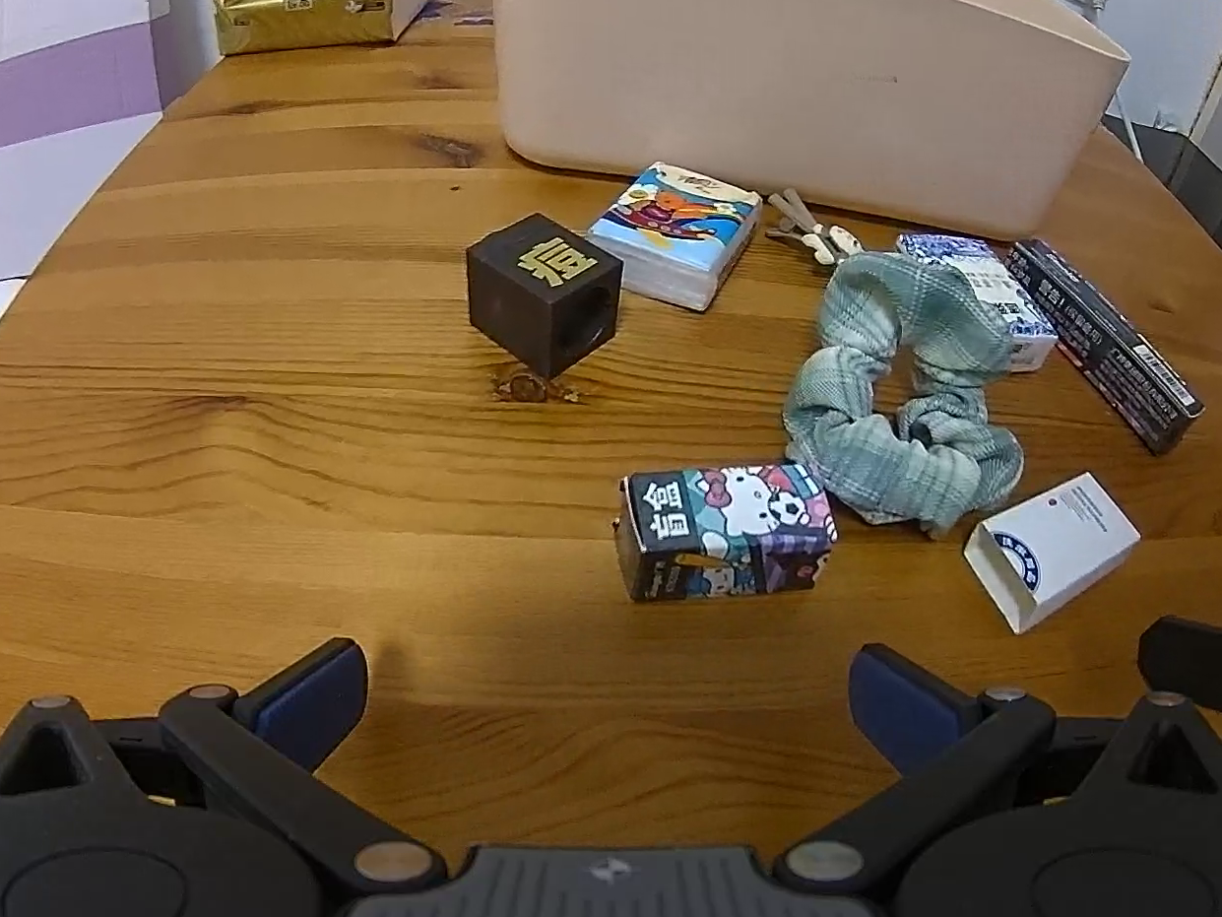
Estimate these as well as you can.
In this photo, of the dark cube @ (544,303) and the pink bin @ (768,76), the more distant one is the pink bin.
The real width of the dark cube @ (544,303) is roughly two inches.
Given the Hello Kitty box @ (727,532) and the wooden table @ (214,438), the farther one from the lens is the wooden table.
Measured point to point, the cartoon tissue pack @ (675,234) and the pink bin @ (768,76) are three inches apart.
